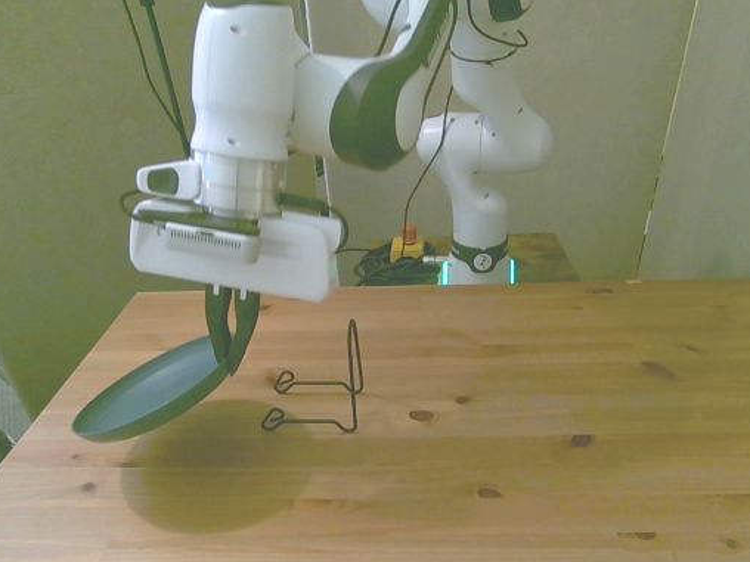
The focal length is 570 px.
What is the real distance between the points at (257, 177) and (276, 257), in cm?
7.6
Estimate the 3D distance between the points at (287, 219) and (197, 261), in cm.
9.8
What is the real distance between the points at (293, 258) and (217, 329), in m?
0.115
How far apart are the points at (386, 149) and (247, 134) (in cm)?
12.3
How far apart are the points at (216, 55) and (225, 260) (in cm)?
17.8
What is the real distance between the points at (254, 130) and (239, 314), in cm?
18.0
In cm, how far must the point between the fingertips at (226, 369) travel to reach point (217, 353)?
2.5
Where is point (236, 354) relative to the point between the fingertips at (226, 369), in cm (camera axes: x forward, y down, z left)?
-1.9, -1.7, -1.6
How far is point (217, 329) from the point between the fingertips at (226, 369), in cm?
5.0
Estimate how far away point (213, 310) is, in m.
0.576
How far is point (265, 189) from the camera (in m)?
0.511
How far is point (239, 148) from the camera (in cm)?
48.9
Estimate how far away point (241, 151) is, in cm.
48.9
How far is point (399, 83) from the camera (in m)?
0.514
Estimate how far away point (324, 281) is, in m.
0.542
